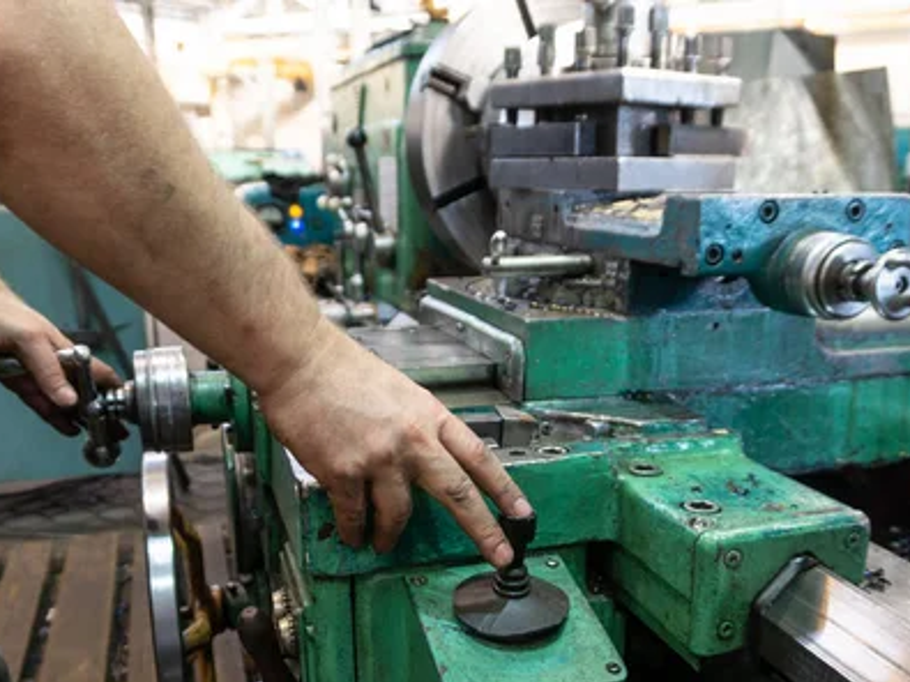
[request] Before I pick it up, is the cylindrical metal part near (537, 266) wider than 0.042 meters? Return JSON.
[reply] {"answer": false}
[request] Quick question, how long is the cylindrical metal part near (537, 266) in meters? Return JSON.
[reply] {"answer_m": 0.105}
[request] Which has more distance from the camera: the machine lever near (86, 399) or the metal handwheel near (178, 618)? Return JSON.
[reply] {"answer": "machine lever"}
